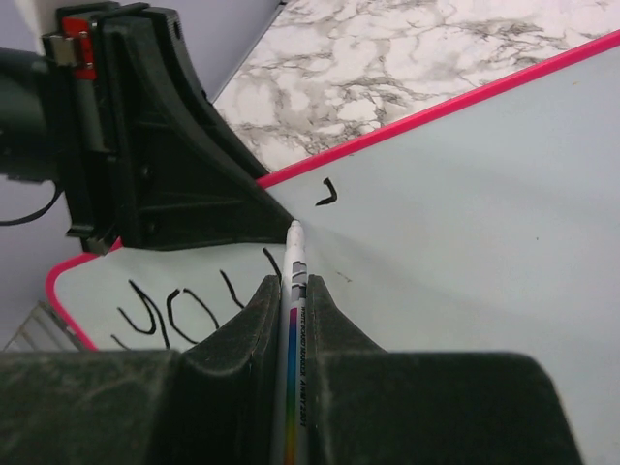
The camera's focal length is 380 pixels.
sensor-to-white marker seen at (294, 291) distance: 13 cm.
more distant of pixel (7, 200) / pixel (581, 369): Pixel (7, 200).
range to pixel (544, 405): 3 cm.
depth margin pixel (599, 247) over pixel (166, 137): 3 cm.
Euclidean the white marker seen at (294, 291)–pixel (166, 137): 9 cm.
proximity winner pixel (445, 90) vs pixel (250, 55): Pixel (445, 90).
